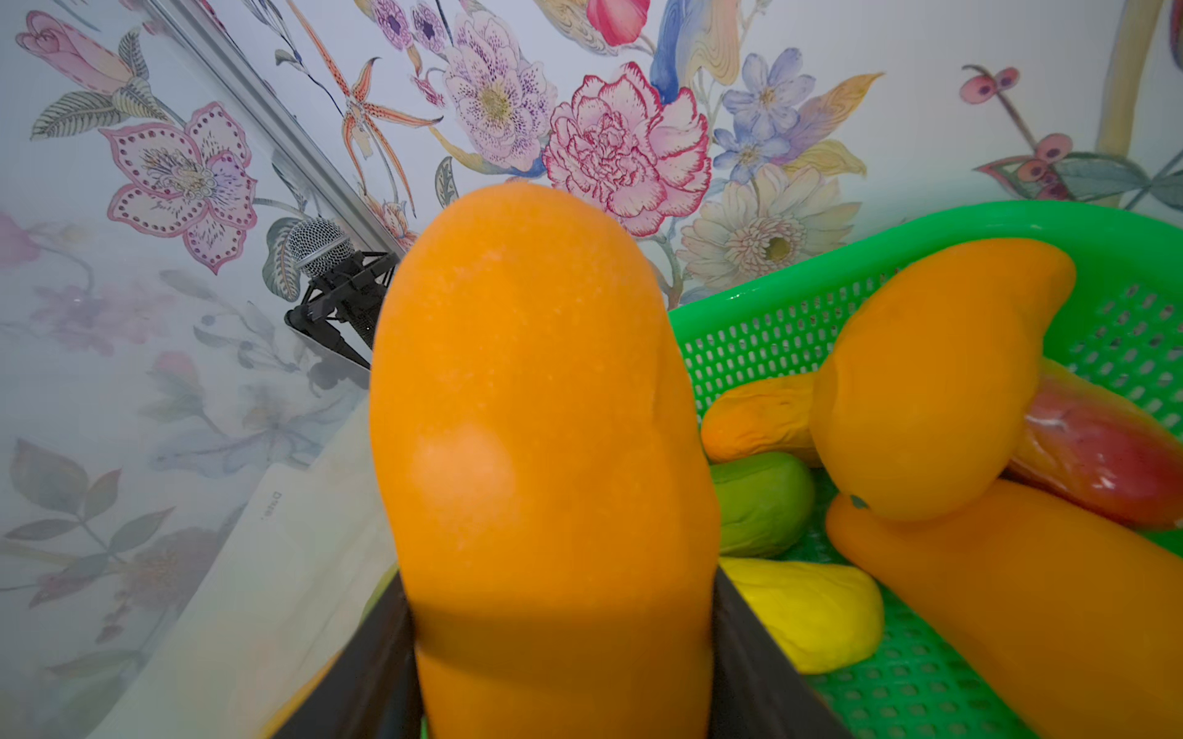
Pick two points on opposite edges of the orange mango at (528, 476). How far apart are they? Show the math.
Real size: about 5.7 cm
Endpoints: (385, 506), (700, 441)
Size in the image = sqrt((700 - 385)^2 + (506 - 441)^2) = 322 px
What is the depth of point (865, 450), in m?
0.172
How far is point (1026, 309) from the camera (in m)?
0.183
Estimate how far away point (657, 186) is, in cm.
33.1
